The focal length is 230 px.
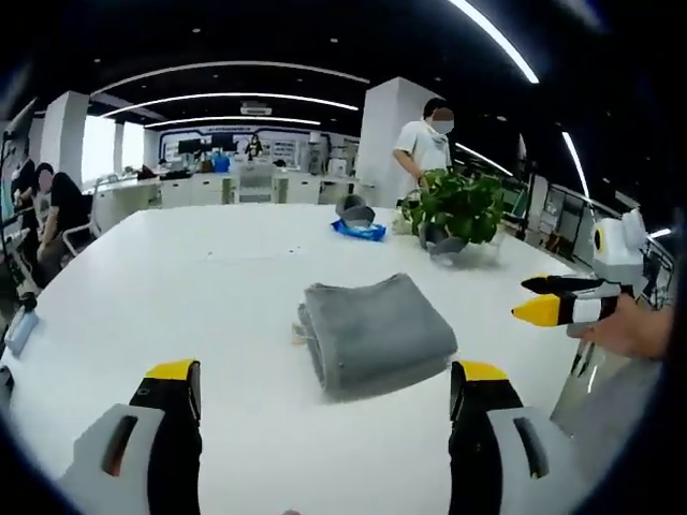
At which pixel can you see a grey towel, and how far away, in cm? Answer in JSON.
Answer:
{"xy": [374, 333], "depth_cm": 26.5}

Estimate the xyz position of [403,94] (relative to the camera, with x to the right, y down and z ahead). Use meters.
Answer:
(1.028, -2.511, 2.657)

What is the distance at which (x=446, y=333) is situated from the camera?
0.271 meters

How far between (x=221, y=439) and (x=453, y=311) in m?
0.412

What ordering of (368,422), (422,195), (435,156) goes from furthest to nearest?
(435,156)
(422,195)
(368,422)

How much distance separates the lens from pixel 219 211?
83.1cm

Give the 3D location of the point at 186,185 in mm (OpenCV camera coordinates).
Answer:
(-1724, -880, 2124)

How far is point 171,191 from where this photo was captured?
6.789 ft

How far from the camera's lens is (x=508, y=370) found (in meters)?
0.237

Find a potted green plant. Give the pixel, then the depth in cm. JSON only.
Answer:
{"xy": [459, 202], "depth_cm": 59.8}

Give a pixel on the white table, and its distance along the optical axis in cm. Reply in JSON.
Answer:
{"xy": [193, 290], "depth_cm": 34.2}

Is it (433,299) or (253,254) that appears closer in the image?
(433,299)

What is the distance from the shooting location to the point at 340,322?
27.6 cm

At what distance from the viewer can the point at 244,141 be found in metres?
5.204

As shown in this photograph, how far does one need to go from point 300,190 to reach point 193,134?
15.516ft

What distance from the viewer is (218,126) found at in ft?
15.778

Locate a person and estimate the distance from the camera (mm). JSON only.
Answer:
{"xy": [426, 140], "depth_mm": 1368}

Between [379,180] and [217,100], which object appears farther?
[217,100]

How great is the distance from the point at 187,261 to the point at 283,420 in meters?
0.408

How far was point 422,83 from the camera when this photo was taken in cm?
271.0

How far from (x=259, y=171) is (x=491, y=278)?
2.644 meters
